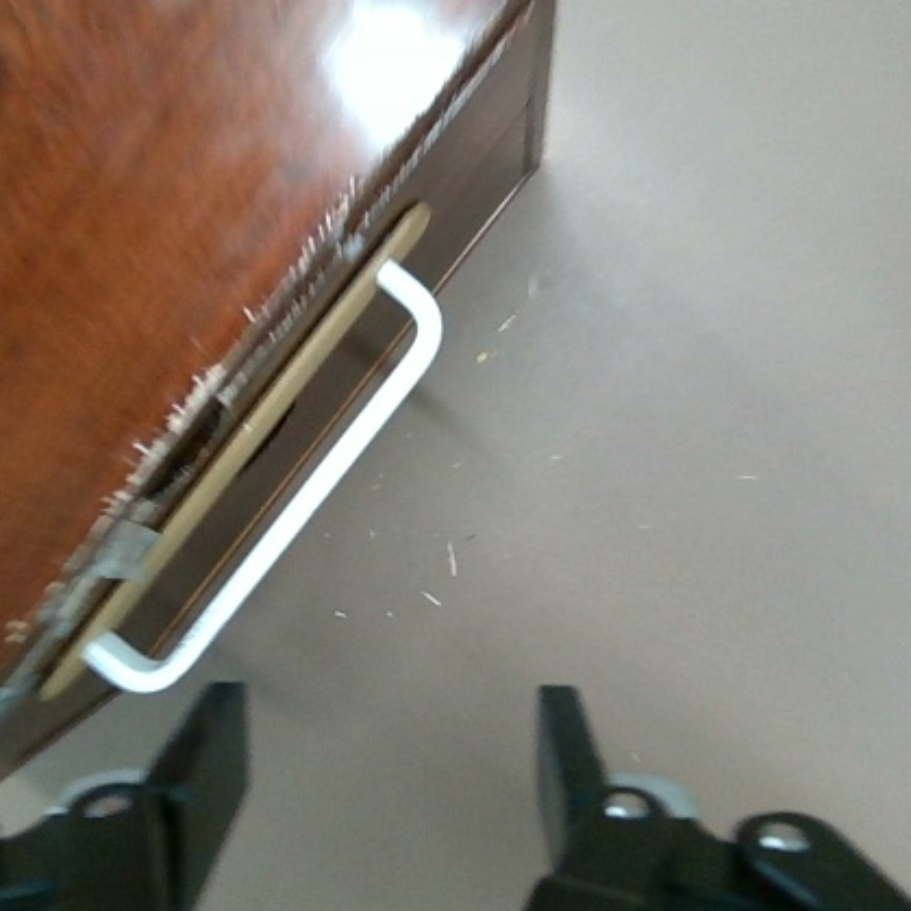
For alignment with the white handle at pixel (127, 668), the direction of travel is left.
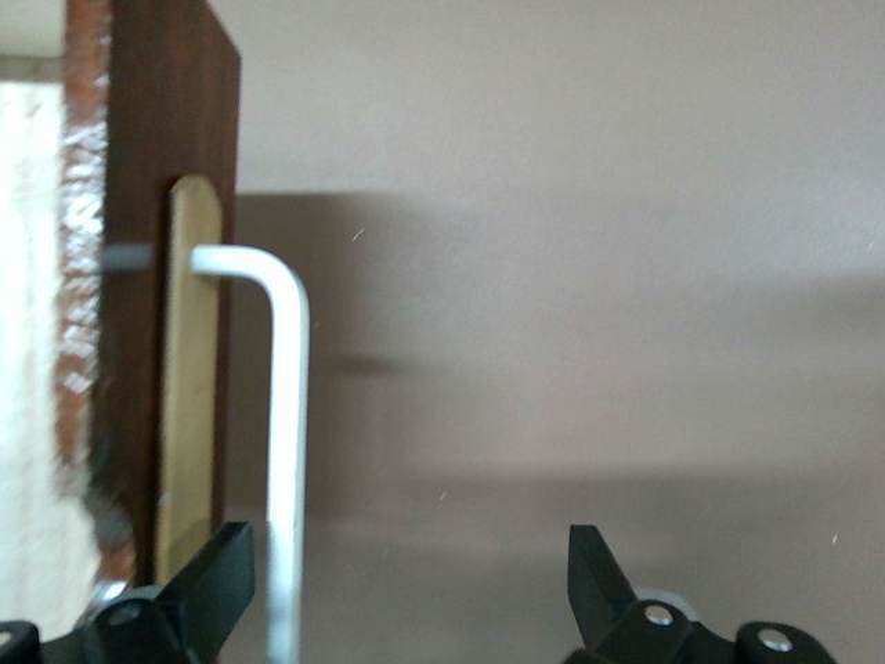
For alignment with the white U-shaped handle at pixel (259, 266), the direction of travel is left.
